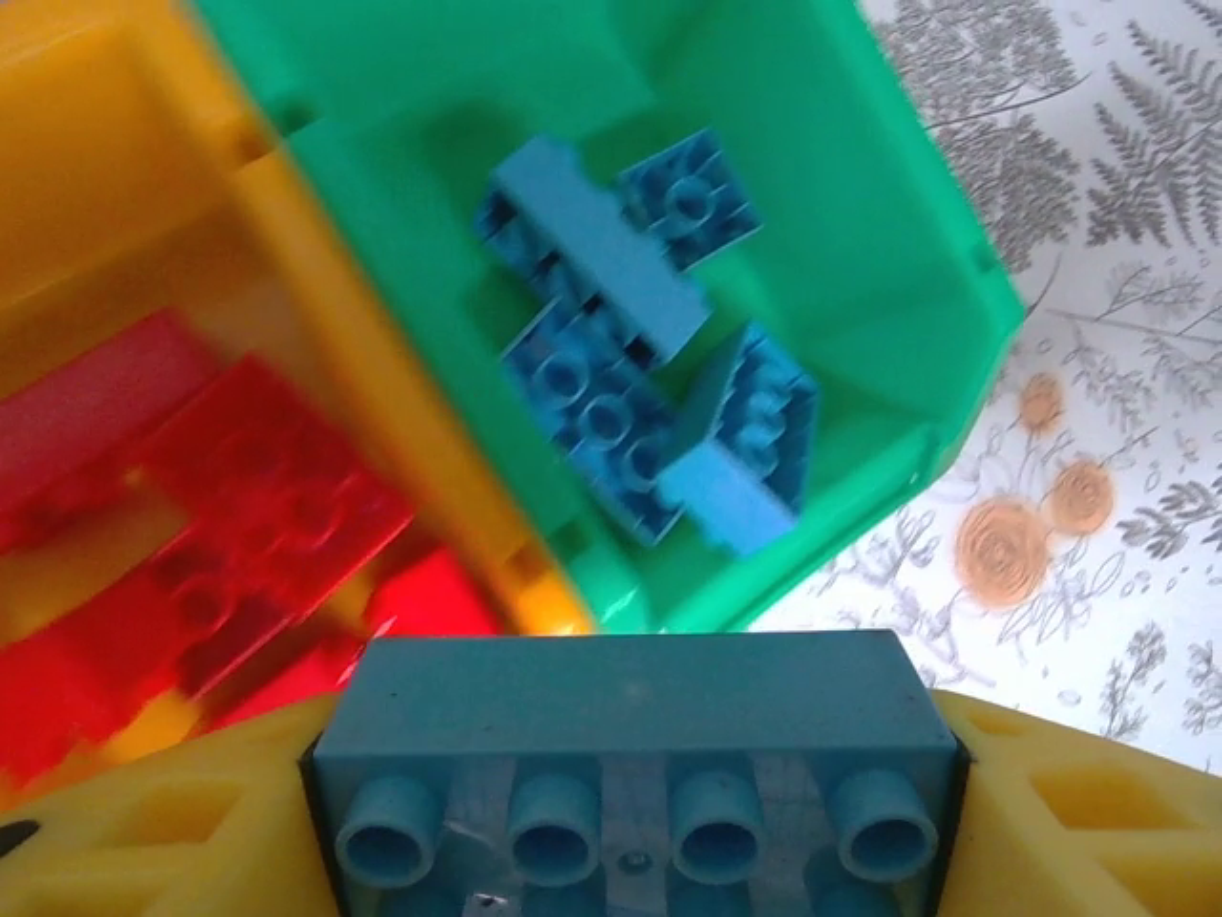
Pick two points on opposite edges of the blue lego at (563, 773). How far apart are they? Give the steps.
Physical span ≈ 6.4 cm
Opposite edges: (304, 773), (965, 773)
Span in pixels = 965 - 304 = 661 px
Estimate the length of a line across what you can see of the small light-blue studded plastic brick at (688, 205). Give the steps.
Physical span ≈ 3.1 cm
Opposite edges: (660, 153), (714, 252)
Span in pixels = sqrt((714 - 660)^2 + (252 - 153)^2) = 113 px
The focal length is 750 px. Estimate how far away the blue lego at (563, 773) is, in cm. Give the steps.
Distance = focal length * physical span / span in pixels = 750 * 6.4 / 661 = 7.3 cm
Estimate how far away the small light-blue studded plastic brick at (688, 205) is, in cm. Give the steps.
Distance = focal length * physical span / span in pixels = 750 * 3.1 / 113 = 20.6 cm
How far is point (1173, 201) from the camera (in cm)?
28.6
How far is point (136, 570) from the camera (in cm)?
16.1
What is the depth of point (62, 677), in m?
0.131
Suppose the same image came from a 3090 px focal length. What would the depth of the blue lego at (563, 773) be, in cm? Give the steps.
Distance = focal length * physical span / span in pixels = 3090 * 6.4 / 661 = 29.9 cm
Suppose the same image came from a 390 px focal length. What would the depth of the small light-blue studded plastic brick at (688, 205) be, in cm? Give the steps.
Distance = focal length * physical span / span in pixels = 390 * 3.1 / 113 = 10.7 cm
